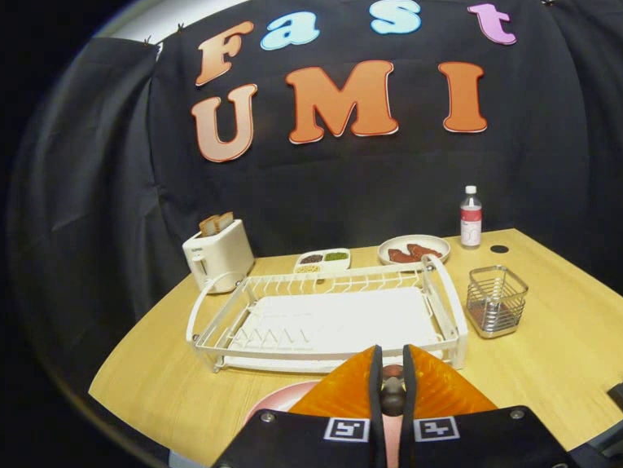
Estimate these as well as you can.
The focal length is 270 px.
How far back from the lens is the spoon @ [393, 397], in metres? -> Approx. 0.087 metres.
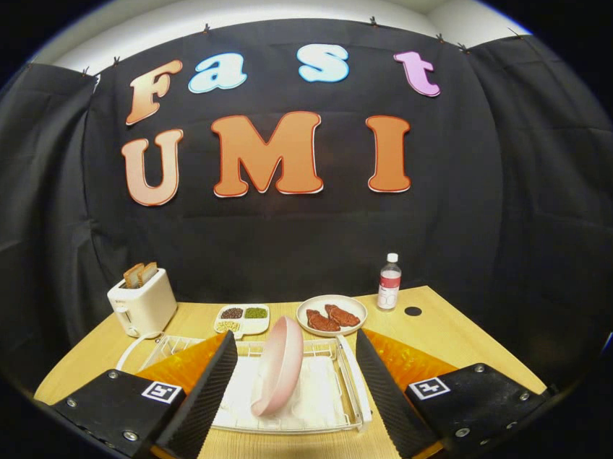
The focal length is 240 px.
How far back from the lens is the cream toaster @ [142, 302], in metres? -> Approx. 0.438 metres.
